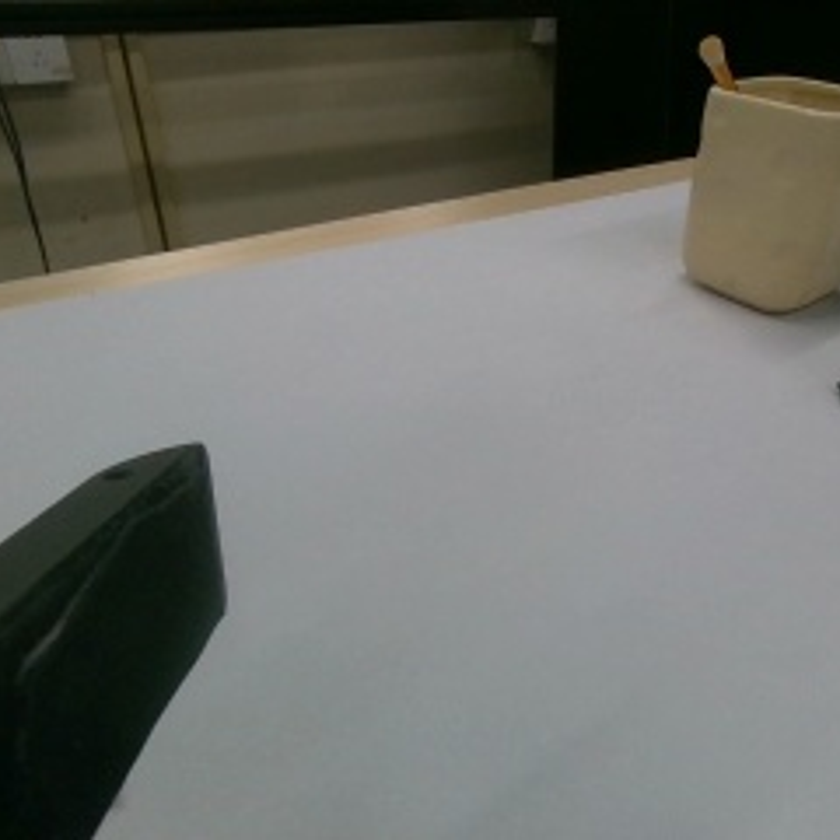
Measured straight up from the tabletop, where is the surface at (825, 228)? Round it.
5cm.
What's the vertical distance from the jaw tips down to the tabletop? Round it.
12cm.
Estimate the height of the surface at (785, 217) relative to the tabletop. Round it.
6cm.
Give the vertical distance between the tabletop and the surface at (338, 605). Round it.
0cm.
